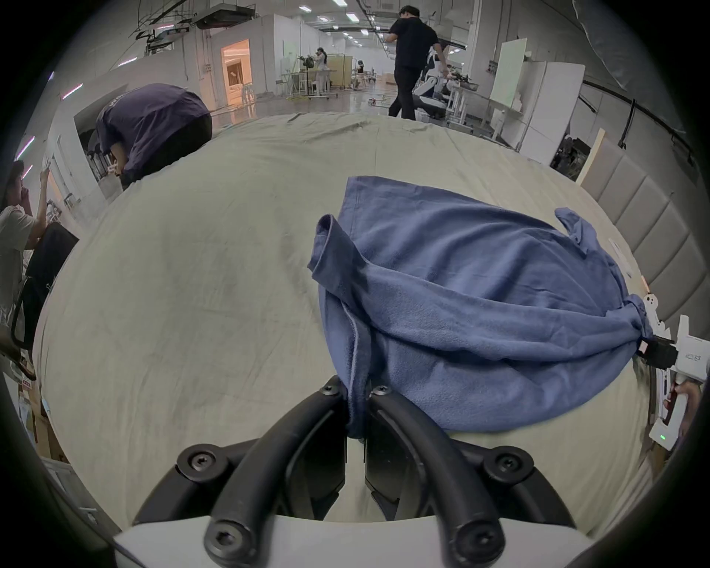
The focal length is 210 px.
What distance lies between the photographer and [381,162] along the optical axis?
33.7cm

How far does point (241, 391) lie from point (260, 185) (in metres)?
0.289

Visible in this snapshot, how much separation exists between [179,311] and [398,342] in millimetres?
207

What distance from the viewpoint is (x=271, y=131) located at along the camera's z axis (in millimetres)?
475

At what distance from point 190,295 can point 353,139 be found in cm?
45.2

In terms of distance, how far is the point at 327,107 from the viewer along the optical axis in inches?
113.52

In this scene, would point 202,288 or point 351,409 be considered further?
point 202,288

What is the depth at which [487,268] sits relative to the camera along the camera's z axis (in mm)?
194

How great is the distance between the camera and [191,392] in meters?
0.122

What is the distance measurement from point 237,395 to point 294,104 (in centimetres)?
505.7

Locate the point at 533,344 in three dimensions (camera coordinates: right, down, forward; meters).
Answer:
(0.148, 0.049, 0.129)

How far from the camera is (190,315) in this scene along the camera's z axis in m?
0.160

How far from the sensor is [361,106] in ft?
9.691

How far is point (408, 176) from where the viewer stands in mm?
311

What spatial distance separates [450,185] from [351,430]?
366 mm

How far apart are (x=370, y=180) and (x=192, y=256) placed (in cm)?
25.7

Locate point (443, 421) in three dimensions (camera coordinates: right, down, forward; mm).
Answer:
(60, 92, 115)

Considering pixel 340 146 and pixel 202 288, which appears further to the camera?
pixel 340 146

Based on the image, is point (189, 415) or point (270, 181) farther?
point (270, 181)

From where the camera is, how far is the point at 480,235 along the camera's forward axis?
0.224 m

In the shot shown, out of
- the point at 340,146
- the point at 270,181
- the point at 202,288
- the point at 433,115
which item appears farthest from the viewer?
the point at 433,115

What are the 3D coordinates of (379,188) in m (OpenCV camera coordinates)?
(0.033, -0.133, 0.270)

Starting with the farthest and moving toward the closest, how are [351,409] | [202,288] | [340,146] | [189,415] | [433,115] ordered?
[433,115] > [340,146] > [202,288] > [189,415] > [351,409]
